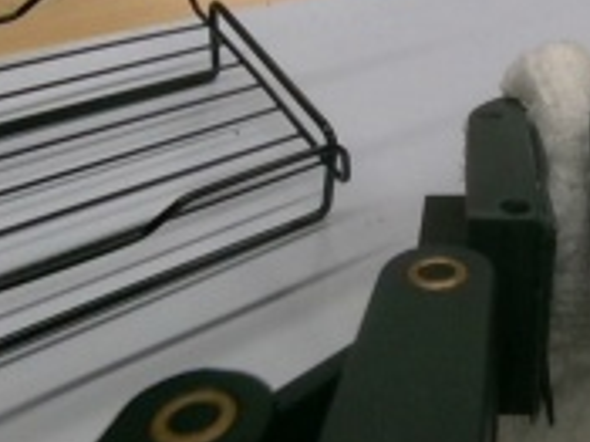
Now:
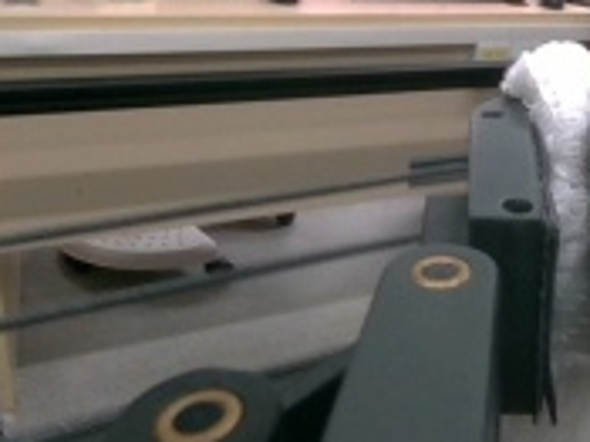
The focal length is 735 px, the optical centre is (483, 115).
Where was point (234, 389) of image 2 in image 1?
on the gripper
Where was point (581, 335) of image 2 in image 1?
moved
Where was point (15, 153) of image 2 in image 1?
out of view
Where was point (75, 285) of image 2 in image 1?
out of view
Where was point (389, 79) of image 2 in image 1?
out of view
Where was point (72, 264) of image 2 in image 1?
out of view
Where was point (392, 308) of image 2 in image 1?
on the gripper
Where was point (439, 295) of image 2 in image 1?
on the gripper
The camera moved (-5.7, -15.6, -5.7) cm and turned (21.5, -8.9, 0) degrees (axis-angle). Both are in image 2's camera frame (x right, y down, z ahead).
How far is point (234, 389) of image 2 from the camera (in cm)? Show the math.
In image 1: it moves with the camera, so can't triangulate
Depth ~ 6.0 cm
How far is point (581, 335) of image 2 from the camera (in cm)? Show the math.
In image 1: it moved, so can't triangulate
Depth ~ 9.3 cm
